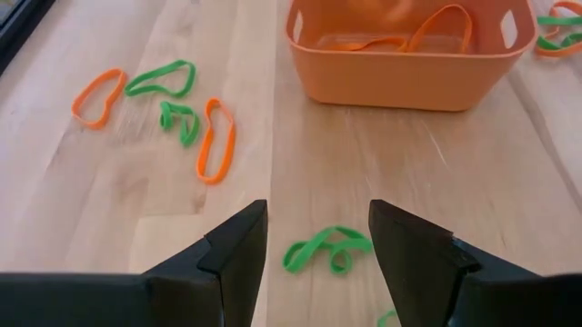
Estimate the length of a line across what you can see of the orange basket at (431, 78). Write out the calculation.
Actual span ≈ 13.2 cm
Edges: (293, 55), (520, 55)
Apparent span = 520 - 293 = 227 px
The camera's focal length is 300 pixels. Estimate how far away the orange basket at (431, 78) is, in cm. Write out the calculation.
Depth = focal length · actual span / apparent span = 300 · 13.2 / 227 = 17.4 cm
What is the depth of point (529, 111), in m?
0.213
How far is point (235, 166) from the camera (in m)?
0.219
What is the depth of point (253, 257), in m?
0.081
